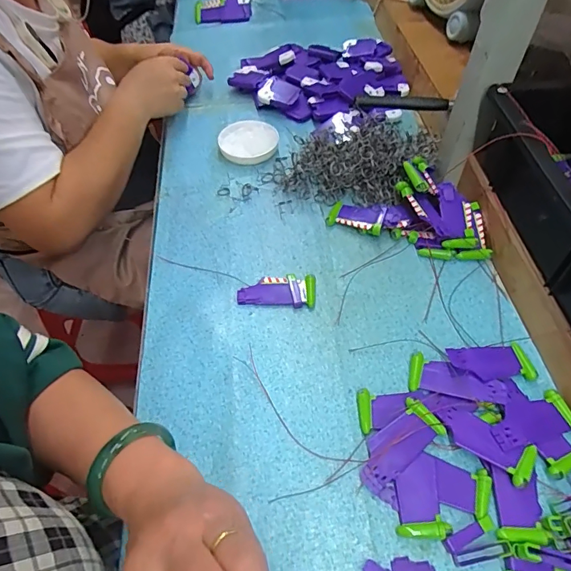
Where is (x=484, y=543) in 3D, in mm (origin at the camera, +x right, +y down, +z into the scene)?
(164, 213, 350)

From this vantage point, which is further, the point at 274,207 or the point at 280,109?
the point at 280,109

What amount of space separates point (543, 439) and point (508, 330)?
123mm

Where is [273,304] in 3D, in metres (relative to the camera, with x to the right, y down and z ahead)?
(-0.014, 0.022, 0.497)

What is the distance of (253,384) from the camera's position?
1.446 ft

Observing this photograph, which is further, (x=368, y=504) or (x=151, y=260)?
(x=151, y=260)

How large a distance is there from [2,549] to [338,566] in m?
0.24

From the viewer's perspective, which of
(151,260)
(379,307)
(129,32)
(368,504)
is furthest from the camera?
(129,32)

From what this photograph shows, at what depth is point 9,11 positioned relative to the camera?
0.56 m

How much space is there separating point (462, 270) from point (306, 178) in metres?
0.25

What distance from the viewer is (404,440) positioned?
383 millimetres

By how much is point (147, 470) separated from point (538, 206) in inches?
16.91

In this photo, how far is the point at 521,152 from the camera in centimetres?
43.9

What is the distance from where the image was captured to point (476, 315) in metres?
0.48

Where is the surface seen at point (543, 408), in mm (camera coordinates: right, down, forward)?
(249, 119, 412)

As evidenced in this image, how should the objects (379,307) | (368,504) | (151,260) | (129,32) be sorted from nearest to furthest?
(368,504)
(379,307)
(151,260)
(129,32)

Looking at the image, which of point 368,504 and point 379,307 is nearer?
point 368,504

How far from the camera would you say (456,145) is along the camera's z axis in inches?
21.82

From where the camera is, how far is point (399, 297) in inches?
19.64

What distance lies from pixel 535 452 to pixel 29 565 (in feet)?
1.27

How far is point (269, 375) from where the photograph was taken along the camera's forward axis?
0.45m

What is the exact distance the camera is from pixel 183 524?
0.23 metres

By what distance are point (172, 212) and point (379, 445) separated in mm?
401
